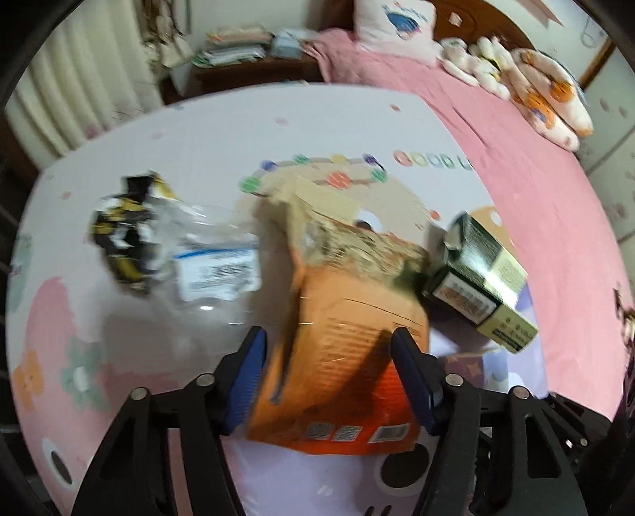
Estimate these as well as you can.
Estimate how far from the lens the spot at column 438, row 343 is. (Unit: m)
0.165 m.
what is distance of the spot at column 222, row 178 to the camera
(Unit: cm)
18.7 cm.
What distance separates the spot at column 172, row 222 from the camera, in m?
0.119 m.
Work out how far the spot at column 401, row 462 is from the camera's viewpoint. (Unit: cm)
13.0 cm.
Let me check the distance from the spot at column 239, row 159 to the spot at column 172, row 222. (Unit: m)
0.106 m.
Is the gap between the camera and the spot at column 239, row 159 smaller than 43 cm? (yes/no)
Yes.
